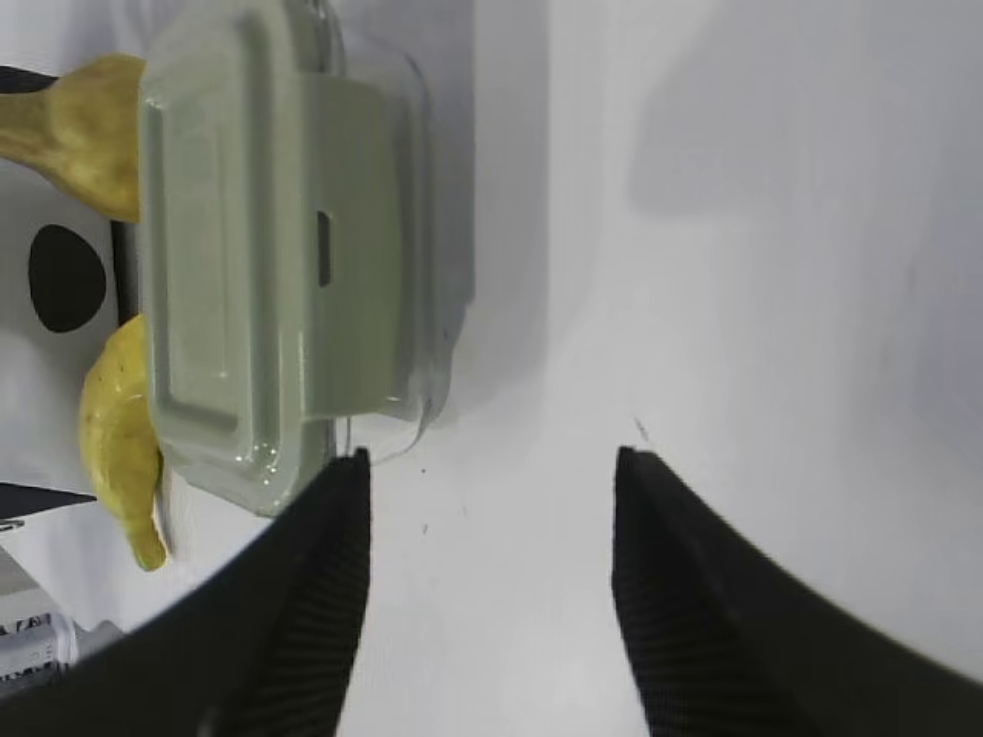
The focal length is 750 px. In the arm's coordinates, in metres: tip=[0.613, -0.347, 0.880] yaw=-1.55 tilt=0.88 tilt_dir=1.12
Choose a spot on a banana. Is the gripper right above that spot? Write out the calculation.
Banana: pixel (117, 438)
Going straight down, the gripper lands at: (724, 433)
Offset right in the image ≈ -0.302 m
Offset up in the image ≈ -0.039 m
Image right, in the arm's axes = (cos(yaw), sin(yaw)) = (cos(-1.55), sin(-1.55)) = (0.021, -1.000)
Image up, in the arm's axes = (-sin(yaw), cos(yaw)) = (1.000, 0.021)
Move = offset right × image right + offset up × image up = -0.302 × (0.021, -1.000) + (-0.039) × (1.000, 0.021) = (-0.045, 0.301) m
Goal = tip + move = (0.613, -0.347) + (-0.045, 0.301) = (0.568, -0.046) m
Length of the move = √((-0.045)² + 0.301²) = 0.304 m
Lined up (within 0.02 m)? 0.304 ≥ 0.02, so no
